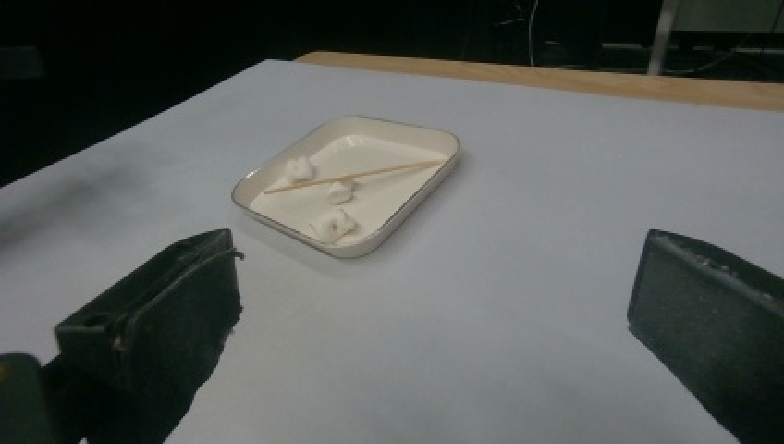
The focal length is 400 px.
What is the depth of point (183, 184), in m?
0.39
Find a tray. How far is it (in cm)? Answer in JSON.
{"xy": [352, 145], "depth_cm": 38.4}
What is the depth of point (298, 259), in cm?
27.7
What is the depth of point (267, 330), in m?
0.24
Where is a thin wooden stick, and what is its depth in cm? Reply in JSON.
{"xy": [339, 180], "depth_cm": 33.5}
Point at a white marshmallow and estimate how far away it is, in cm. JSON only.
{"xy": [333, 224], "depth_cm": 27.8}
